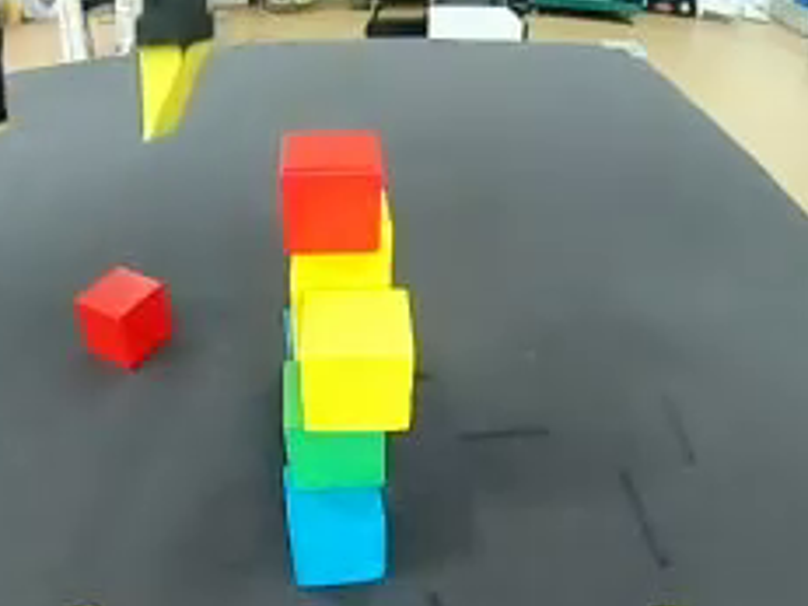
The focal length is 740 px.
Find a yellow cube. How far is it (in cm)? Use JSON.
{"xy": [355, 334], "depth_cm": 20.1}
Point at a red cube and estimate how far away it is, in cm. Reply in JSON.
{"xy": [120, 310], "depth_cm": 30.5}
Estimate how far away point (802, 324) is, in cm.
35.9
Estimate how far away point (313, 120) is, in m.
0.53
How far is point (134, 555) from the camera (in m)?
0.25
